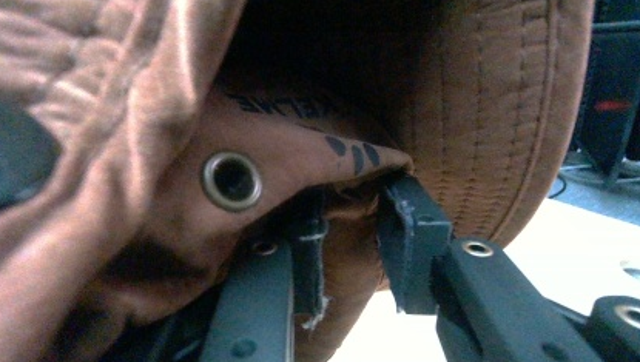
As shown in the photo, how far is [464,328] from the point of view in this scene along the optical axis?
66 millimetres

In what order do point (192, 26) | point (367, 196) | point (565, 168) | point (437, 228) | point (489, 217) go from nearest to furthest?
1. point (192, 26)
2. point (437, 228)
3. point (367, 196)
4. point (489, 217)
5. point (565, 168)

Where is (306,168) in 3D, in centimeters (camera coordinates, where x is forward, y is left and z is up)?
(7.4, 0.3, 0.3)

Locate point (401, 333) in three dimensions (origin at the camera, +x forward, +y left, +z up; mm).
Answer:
(335, -82, -153)

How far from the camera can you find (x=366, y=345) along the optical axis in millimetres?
327

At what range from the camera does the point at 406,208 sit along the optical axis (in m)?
0.081

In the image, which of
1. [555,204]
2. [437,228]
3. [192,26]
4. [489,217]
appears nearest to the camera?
[192,26]

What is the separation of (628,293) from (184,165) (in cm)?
45.8

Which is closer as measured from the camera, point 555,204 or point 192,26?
point 192,26

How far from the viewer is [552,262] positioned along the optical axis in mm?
397

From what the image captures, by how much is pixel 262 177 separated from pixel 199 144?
1.4cm

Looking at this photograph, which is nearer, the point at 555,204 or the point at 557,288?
the point at 557,288

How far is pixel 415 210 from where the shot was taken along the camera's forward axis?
7.9 cm

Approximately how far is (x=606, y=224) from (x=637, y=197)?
4.798 feet

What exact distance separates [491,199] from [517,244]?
38.4 centimetres

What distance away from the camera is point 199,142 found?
6.3 centimetres

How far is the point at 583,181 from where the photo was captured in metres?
1.695

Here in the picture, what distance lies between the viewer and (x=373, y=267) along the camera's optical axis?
0.124 m

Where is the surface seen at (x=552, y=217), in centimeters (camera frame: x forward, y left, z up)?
(47.4, -33.0, -5.2)

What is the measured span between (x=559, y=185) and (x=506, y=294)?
202.1 centimetres

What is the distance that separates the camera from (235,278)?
66mm

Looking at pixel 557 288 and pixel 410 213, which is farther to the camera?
pixel 557 288

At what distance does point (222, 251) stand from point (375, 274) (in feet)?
0.247
